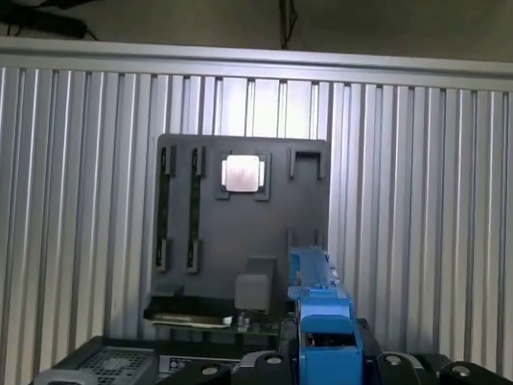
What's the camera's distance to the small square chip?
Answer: About 43.4cm.
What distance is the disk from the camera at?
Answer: About 11.4cm.
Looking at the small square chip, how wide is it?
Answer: About 5.0cm.
